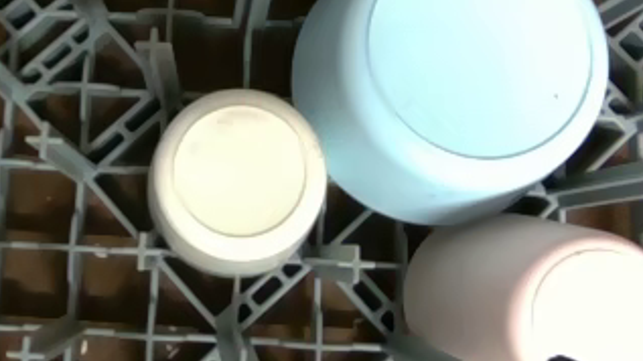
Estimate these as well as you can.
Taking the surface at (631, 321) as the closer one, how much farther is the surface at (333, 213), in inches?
roughly 3.2 inches

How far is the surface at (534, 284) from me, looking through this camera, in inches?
roughly 9.3 inches

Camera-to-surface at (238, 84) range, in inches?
roughly 12.7 inches

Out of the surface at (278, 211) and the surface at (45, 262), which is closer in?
the surface at (278, 211)

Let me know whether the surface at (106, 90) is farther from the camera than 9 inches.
yes

